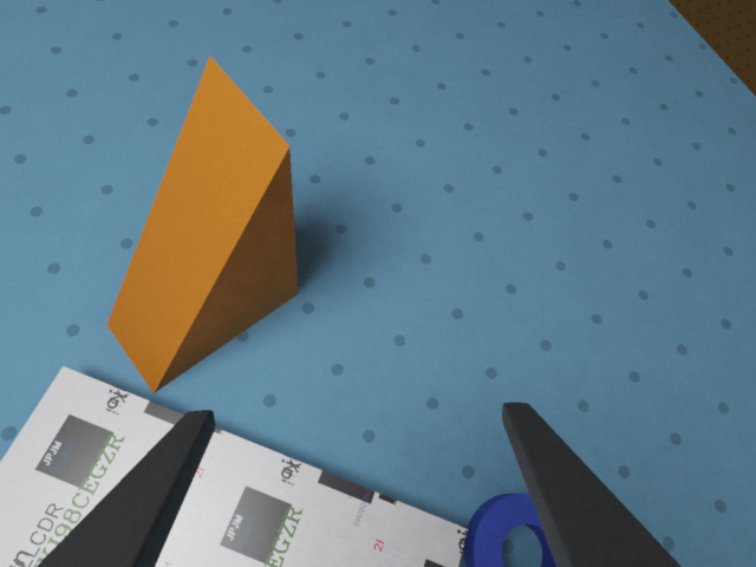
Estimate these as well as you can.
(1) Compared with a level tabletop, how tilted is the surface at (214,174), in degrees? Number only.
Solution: 56
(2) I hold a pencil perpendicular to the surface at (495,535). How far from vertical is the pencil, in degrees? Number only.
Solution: 0
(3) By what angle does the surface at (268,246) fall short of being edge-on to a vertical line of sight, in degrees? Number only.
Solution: 0
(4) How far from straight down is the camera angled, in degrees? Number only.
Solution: 24
